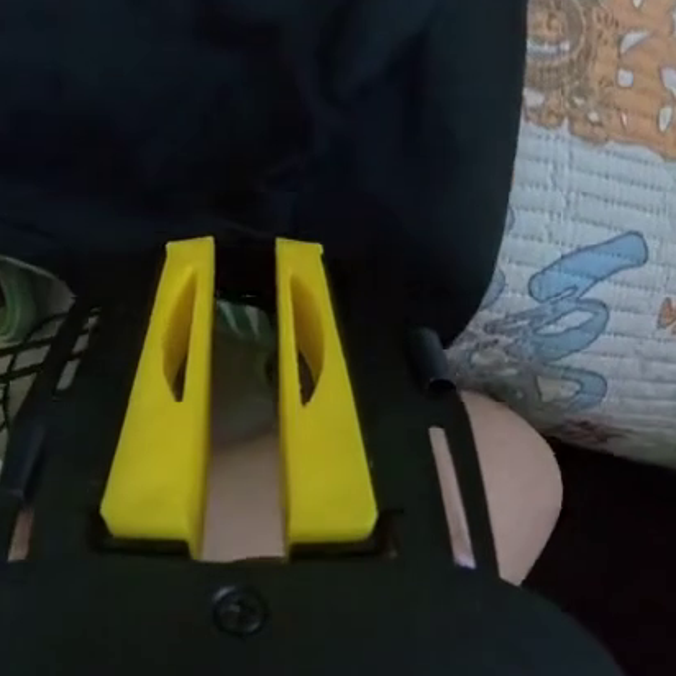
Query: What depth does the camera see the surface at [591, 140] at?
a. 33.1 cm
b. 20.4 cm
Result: b.
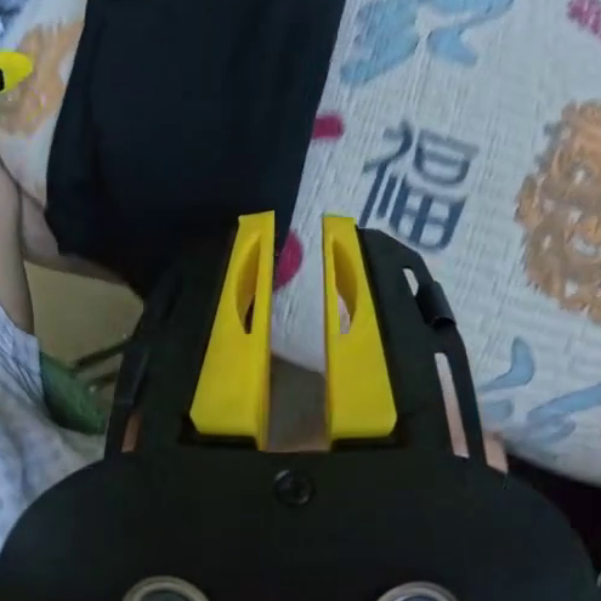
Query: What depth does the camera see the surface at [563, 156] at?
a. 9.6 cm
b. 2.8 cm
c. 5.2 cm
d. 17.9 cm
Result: d.
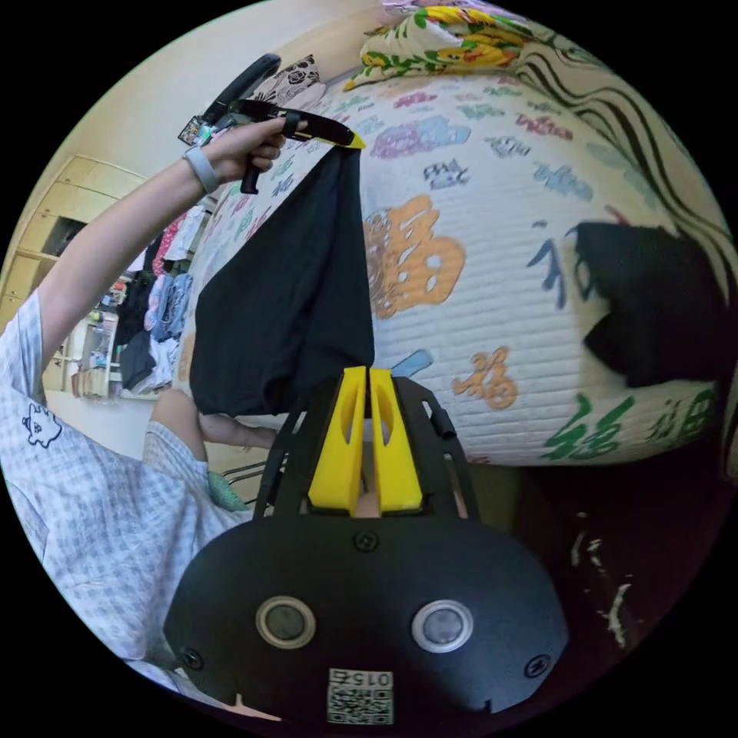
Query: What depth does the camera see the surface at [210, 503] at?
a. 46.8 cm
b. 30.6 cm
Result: b.
